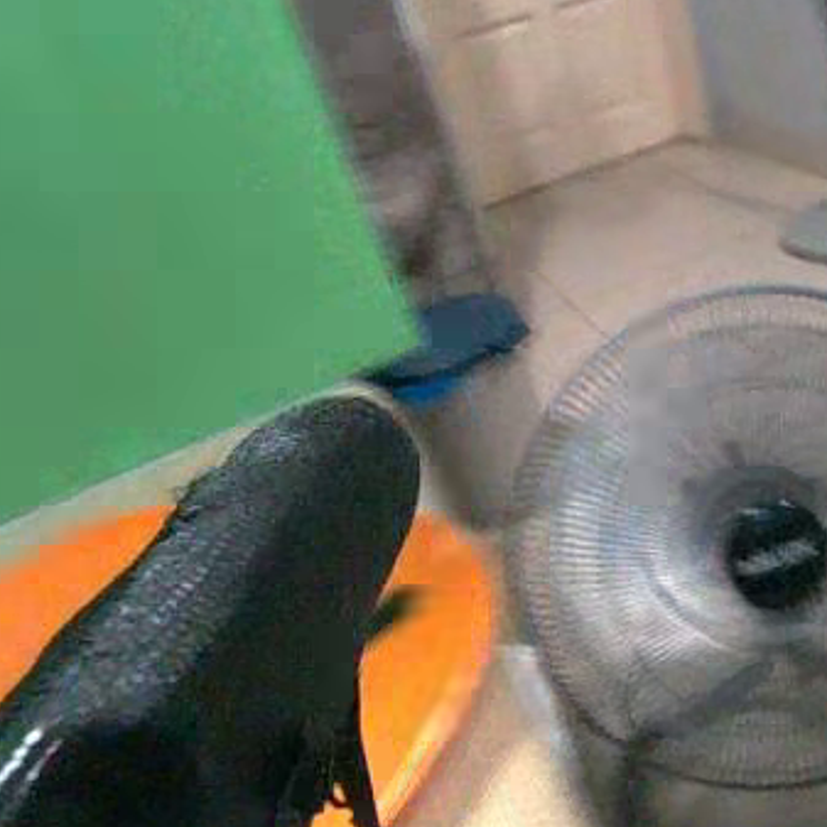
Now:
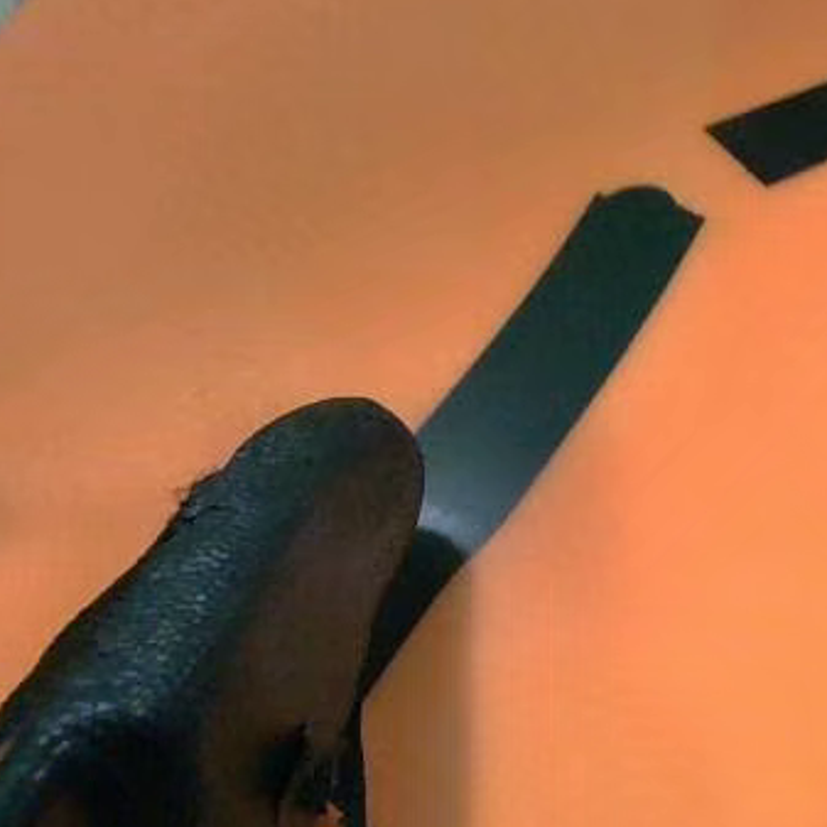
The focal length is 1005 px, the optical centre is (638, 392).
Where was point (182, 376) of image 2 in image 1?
out of view
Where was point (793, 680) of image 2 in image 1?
out of view
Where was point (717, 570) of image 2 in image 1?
out of view
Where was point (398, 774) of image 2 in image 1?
out of view
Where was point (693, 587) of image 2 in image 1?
out of view
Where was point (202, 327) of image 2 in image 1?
out of view
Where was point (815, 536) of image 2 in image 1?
out of view
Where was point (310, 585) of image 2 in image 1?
on the gripper
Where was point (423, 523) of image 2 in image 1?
out of view
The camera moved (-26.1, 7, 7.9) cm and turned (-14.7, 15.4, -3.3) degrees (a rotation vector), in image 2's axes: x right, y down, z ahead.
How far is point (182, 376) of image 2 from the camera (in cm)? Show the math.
Same point in image 1: out of view, so can't triangulate
Depth by eye ≈ 12.4 cm
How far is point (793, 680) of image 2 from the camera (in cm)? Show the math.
Same point in image 1: out of view, so can't triangulate
Depth by eye ≈ 10.1 cm
